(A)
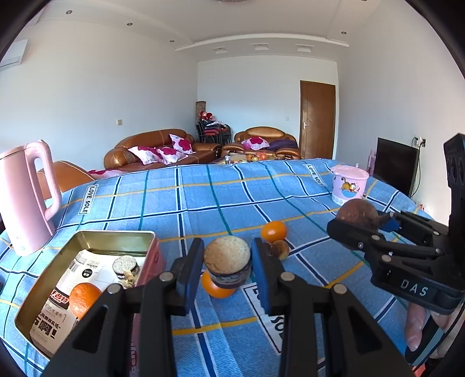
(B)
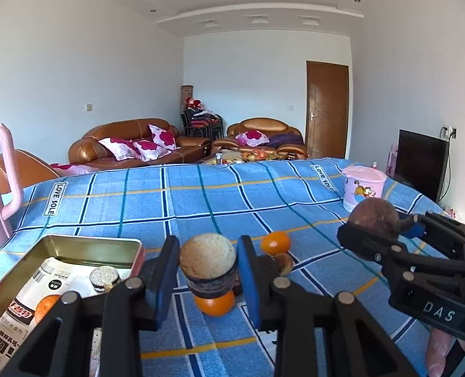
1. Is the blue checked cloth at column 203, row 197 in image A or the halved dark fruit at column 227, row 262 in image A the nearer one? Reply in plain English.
The halved dark fruit sits closer.
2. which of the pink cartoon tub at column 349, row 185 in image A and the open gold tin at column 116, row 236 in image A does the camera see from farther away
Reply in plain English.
Probably the pink cartoon tub.
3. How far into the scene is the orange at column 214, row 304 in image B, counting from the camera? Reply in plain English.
Looks like 0.176 m.
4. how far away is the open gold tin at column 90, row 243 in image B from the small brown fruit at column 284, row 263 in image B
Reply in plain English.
roughly 0.233 m
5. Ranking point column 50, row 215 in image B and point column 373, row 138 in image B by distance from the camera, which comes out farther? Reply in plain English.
It would be point column 373, row 138 in image B.
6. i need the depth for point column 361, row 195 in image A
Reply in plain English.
About 0.342 m.
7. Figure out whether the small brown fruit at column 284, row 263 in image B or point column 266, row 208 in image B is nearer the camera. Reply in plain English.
The small brown fruit at column 284, row 263 in image B is closer.
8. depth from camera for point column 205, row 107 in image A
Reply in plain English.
Approximately 4.185 m.
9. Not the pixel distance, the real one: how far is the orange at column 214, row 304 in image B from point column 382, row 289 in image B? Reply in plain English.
Somewhere around 0.205 m.
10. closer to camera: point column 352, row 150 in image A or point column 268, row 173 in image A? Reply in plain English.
It looks like point column 268, row 173 in image A is nearer.
